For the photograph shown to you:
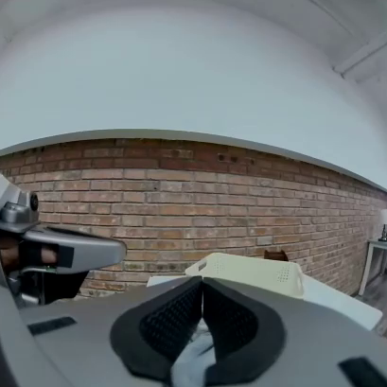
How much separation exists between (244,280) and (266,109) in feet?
2.853

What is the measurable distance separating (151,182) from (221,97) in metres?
0.546

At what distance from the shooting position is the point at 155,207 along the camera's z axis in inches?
27.24

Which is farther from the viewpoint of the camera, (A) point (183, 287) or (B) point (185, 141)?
(B) point (185, 141)

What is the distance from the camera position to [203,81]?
64.3cm

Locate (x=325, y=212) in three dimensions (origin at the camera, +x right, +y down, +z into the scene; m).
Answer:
(1.004, 0.121, 0.836)

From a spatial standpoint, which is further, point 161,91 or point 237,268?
point 161,91

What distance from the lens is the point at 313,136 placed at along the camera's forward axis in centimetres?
71.8

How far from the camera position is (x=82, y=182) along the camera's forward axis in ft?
2.155

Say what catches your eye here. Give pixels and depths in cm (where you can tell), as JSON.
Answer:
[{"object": "basket", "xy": [255, 273], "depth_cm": 49.0}, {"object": "cloth", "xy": [189, 370]}]

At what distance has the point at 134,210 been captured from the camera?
0.678m

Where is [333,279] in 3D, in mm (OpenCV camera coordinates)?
(1266, 755, 807)

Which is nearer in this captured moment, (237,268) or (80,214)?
(237,268)

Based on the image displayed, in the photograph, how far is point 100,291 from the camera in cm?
60.5

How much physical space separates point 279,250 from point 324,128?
916 mm

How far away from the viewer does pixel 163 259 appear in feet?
2.195

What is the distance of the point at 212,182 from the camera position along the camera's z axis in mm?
740

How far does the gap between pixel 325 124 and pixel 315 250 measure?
942 mm
